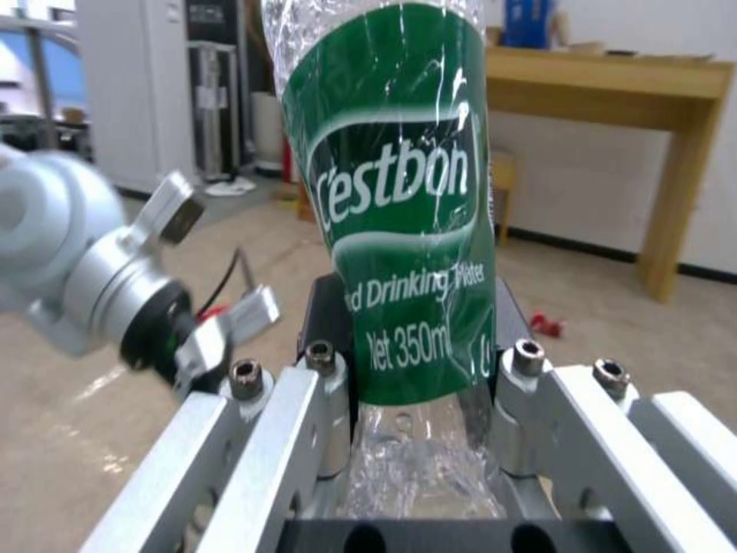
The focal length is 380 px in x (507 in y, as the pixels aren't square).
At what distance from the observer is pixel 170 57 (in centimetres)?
216.3

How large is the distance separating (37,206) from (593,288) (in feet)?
6.689

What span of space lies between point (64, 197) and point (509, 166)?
206.4cm

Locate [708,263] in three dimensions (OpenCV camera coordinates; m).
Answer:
(1.831, -0.063, 2.019)

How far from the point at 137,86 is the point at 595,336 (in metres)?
2.491

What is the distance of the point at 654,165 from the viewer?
6.668ft

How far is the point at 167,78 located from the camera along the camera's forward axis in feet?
7.105

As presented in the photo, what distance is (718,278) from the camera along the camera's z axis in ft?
6.614

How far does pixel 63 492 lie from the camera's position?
2.456 feet

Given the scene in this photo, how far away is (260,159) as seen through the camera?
308.6 cm

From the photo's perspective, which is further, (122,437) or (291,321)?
(291,321)

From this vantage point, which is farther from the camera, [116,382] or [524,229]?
[524,229]

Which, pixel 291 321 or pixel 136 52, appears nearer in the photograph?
pixel 291 321

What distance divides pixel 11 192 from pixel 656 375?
1.626 meters

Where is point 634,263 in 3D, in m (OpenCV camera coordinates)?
(1.519, -0.070, 2.144)

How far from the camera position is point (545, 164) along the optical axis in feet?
7.273

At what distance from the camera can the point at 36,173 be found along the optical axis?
0.997ft
